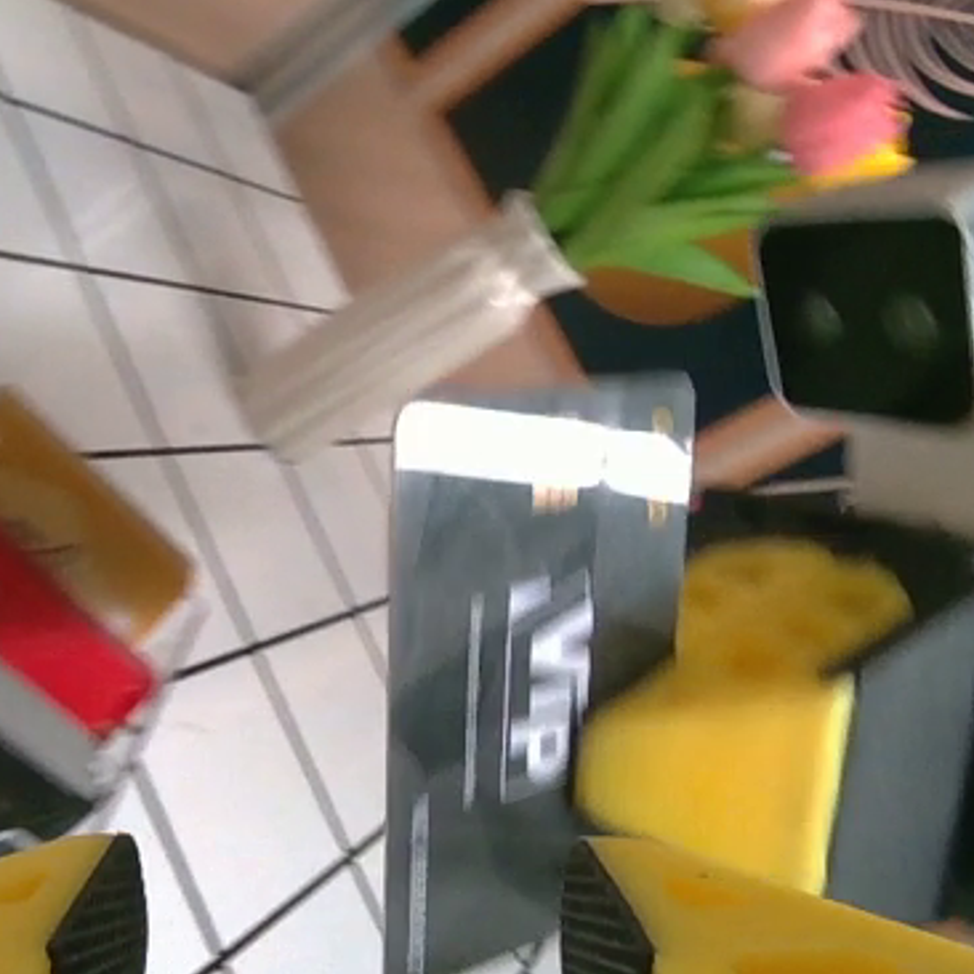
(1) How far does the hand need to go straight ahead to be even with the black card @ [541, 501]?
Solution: Close to 0.060m.
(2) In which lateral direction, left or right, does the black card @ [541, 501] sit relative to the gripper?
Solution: Right for the black card @ [541, 501].
